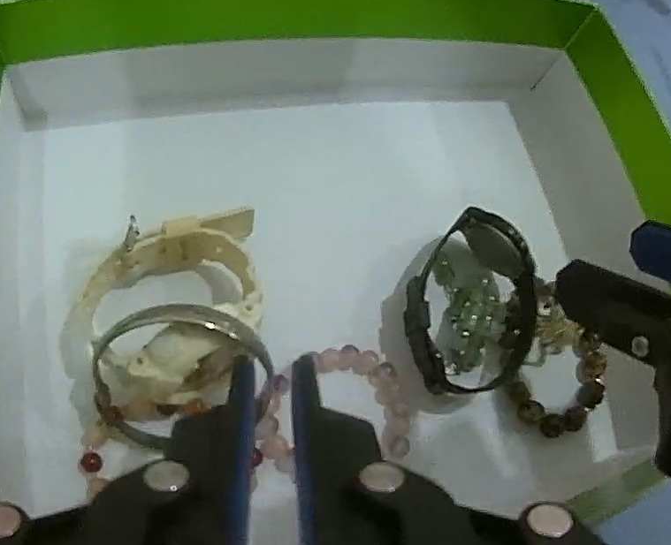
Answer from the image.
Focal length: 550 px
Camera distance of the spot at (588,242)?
25.6 cm
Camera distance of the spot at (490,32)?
23.1 cm
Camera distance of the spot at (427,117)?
26.1 cm
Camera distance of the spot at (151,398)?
17.0 cm
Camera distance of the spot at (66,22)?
16.7 cm
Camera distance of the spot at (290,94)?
24.3 cm
